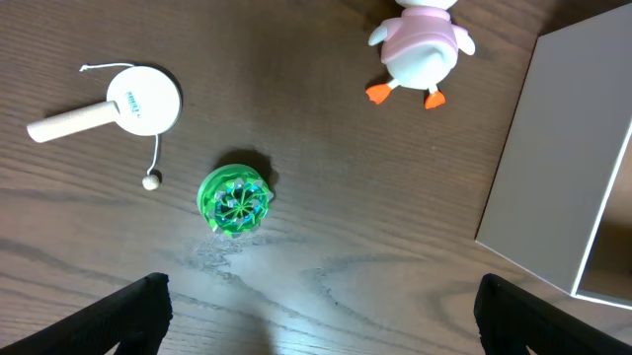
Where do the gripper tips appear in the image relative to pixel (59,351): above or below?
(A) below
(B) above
B
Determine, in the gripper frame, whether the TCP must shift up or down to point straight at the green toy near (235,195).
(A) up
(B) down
B
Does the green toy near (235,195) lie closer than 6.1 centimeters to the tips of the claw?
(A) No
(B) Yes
A
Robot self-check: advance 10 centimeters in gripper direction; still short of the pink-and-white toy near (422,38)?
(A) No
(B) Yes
B
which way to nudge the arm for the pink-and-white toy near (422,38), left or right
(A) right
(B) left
A
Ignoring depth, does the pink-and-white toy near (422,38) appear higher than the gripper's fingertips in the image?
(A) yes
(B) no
A
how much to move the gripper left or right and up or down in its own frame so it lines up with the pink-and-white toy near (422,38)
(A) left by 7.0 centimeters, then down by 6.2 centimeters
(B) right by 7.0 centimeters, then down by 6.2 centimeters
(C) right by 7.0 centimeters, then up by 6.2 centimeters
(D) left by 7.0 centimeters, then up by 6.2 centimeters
C
